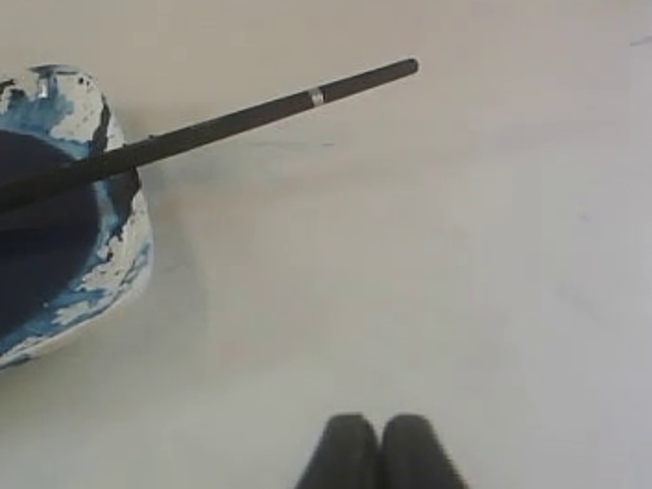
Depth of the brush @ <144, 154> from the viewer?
42.1 cm
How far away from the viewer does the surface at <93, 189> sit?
42.4 cm
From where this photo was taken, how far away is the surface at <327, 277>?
39.1 cm
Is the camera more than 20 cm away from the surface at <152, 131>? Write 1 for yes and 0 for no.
1
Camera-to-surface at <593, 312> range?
36.8 cm
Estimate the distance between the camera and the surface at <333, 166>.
46.4 cm
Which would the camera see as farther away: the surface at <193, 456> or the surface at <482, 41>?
the surface at <482, 41>
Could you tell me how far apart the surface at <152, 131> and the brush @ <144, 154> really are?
8.2 cm
